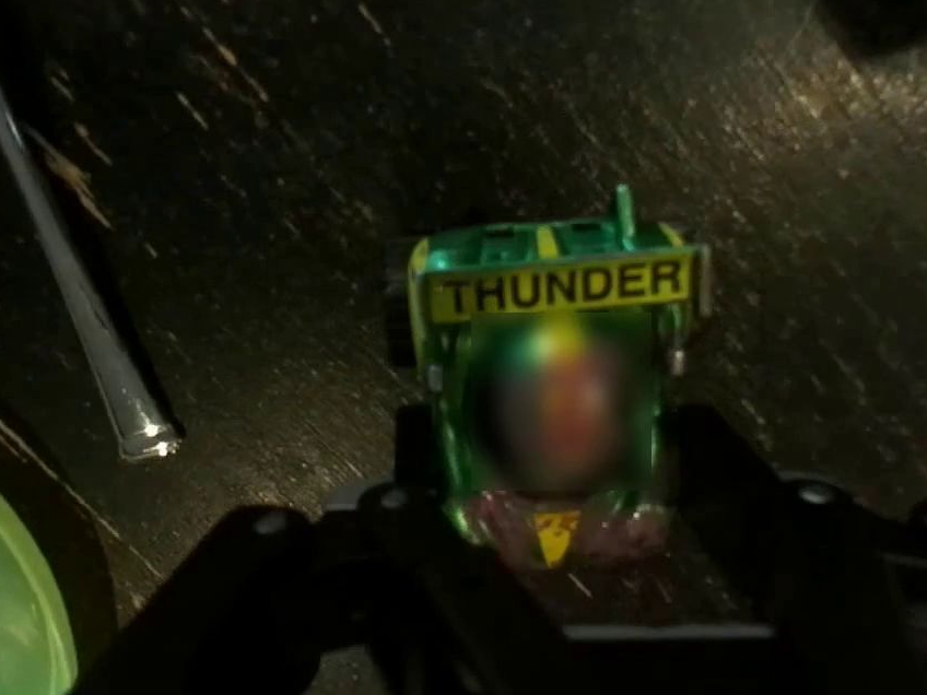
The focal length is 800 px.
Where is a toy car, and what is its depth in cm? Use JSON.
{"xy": [546, 313], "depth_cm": 14.4}
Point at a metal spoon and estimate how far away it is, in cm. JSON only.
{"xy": [148, 435], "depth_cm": 22.1}
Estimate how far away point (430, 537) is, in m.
0.11
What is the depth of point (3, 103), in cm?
19.7
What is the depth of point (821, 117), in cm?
19.4
